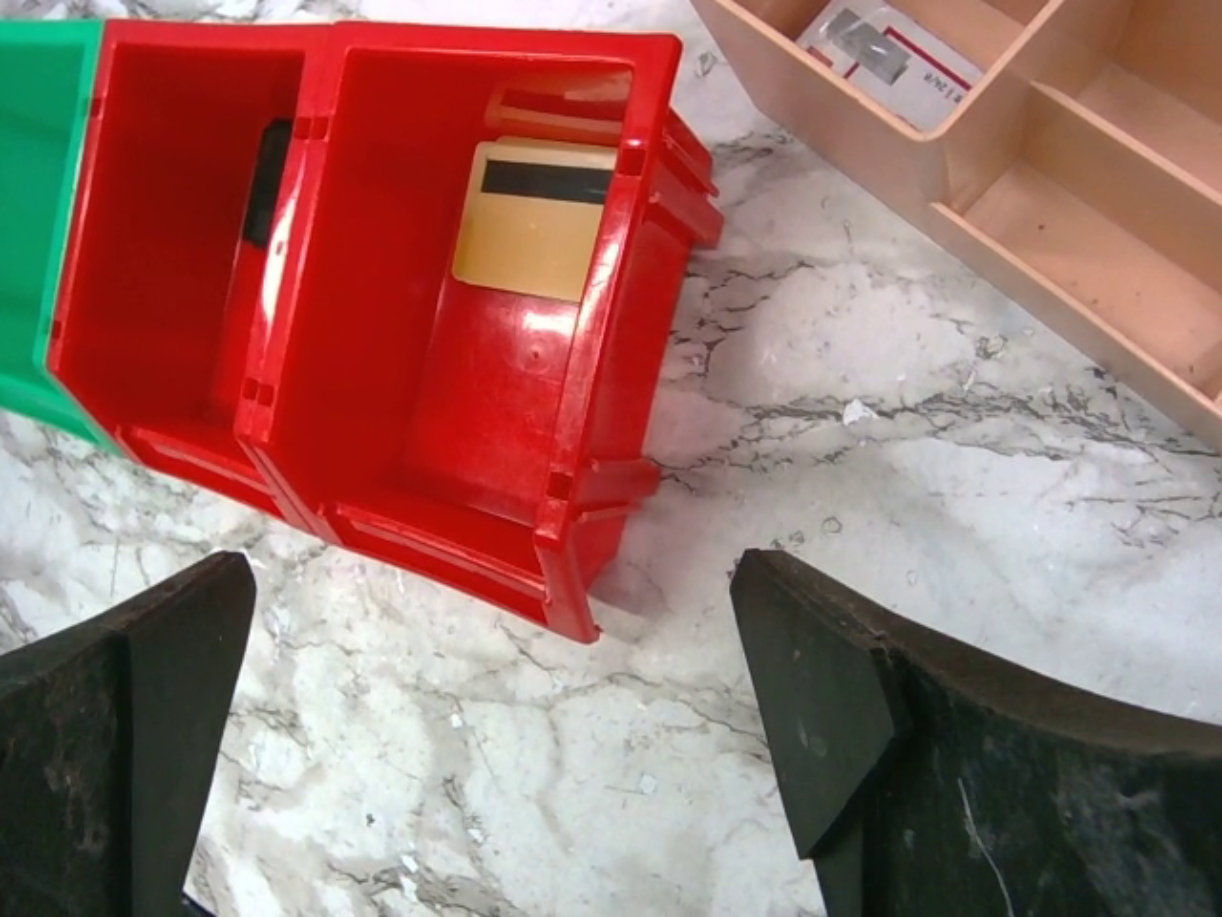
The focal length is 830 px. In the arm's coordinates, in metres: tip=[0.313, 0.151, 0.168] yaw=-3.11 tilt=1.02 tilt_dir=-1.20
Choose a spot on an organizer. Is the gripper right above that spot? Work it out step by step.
Organizer: pixel (1119, 180)
Where the gripper would land: (724, 538)
Gap right in the image ≈ 0.112 m
Gap up in the image ≈ 0.090 m
Image right, in the arm's axes = (cos(yaw), sin(yaw)) = (cos(-3.11), sin(-3.11)) = (-1.000, -0.032)
Image up, in the arm's axes = (-sin(yaw), cos(yaw)) = (0.032, -1.000)
Move = gap right · image right + gap up · image up = 0.112 · (-1.000, -0.032) + 0.090 · (0.032, -1.000) = (-0.109, -0.094) m
New position = tip + move = (0.313, 0.151) + (-0.109, -0.094) = (0.204, 0.057) m
Distance to move = √((-0.109)² + (-0.094)²) = 0.144 m
Lined up (within 0.02 m)? 0.144 ≥ 0.02, so no
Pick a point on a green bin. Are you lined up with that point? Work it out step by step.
Green bin: pixel (12, 90)
Where the gripper would land: (724, 538)
Gap right in the image ≈ -0.312 m
Gap up in the image ≈ 0.209 m
Image right, in the arm's axes = (cos(yaw), sin(yaw)) = (cos(-3.11), sin(-3.11)) = (-1.000, -0.032)
Image up, in the arm's axes = (-sin(yaw), cos(yaw)) = (0.032, -1.000)
Move = gap right · image right + gap up · image up = -0.312 · (-1.000, -0.032) + 0.209 · (0.032, -1.000) = (0.319, -0.199) m
New position = tip + move = (0.313, 0.151) + (0.319, -0.199) = (0.632, -0.048) m
Distance to move = √(0.319² + (-0.199)²) = 0.376 m
Lined up (within 0.02 m)? 0.376 ≥ 0.02, so no
